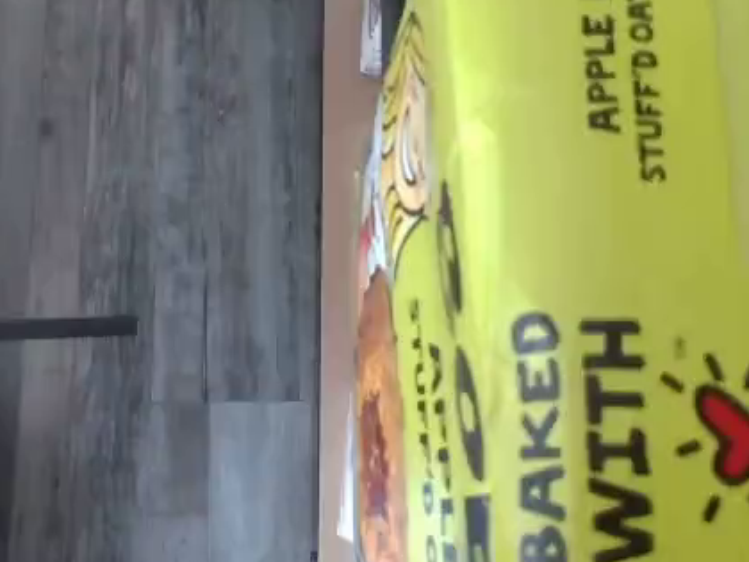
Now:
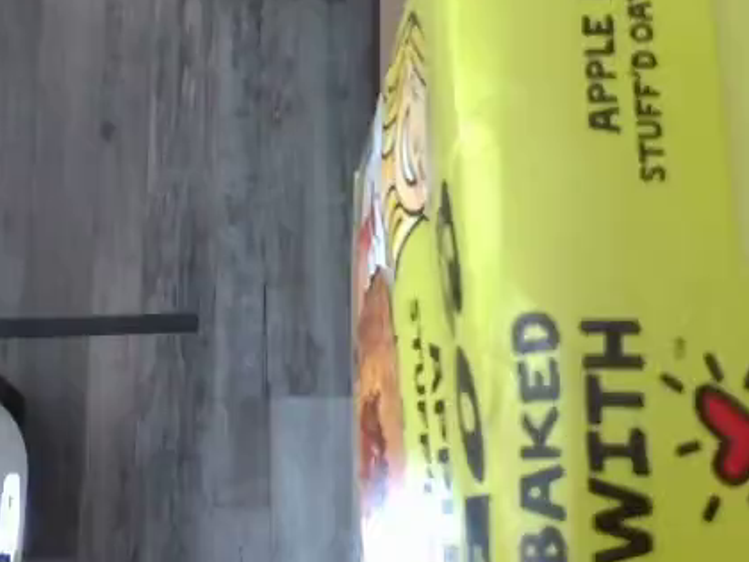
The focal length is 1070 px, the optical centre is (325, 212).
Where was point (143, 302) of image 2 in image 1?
[80, 305]
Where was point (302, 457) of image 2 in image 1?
[241, 464]
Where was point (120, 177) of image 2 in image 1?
[58, 176]
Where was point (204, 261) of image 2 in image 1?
[143, 262]
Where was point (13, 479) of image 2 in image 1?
out of view
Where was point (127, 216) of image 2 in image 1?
[65, 217]
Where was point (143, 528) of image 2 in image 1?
[76, 538]
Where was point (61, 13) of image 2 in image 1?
[0, 8]
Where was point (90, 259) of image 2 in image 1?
[25, 261]
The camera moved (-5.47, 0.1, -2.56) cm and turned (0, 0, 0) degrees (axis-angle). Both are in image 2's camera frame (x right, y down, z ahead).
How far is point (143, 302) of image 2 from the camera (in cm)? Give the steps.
In image 1: (80, 305)
Lens distortion: small
Corrected for the turn = (80, 305) rotated by (0, 0, 0) degrees = (80, 305)
Parallax in x = 80 - 143 = -63 px
Pixels from centre = 80 - 325 = -245 px
Depth = (focal length * move right - pixels from centre * move ahead) / parallax = (1070 * (-5.47) - (-245) * (-2.56)) / (-63) = (-5852.9 - 627.2) / (-63) = -6480.1 / (-63) = 102.9 cm
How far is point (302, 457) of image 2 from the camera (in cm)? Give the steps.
In image 1: (241, 464)
Lens distortion: small
Corrected for the turn = (241, 464) rotated by (0, 0, 0) degrees = (241, 464)
Parallax in x = 241 - 302 = -61 px
Pixels from centre = 241 - 325 = -84 px
Depth = (focal length * move right - pixels from centre * move ahead) / parallax = (1070 * (-5.47) - (-84) * (-2.56)) / (-61) = (-5852.9 - 215.04) / (-61) = -6067.94 / (-61) = 99.5 cm
